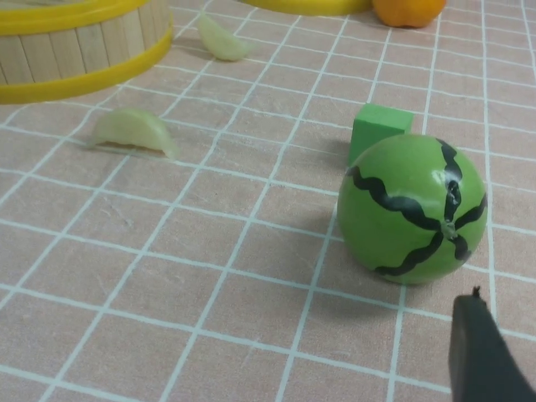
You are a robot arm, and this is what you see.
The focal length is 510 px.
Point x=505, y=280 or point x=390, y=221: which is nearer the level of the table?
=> point x=505, y=280
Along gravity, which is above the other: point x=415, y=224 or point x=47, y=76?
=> point x=415, y=224
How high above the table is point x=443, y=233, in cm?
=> 5.5 cm
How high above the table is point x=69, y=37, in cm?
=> 4.5 cm
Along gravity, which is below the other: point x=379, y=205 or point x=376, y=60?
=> point x=376, y=60
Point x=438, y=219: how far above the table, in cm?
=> 6.1 cm
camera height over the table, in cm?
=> 21.5 cm
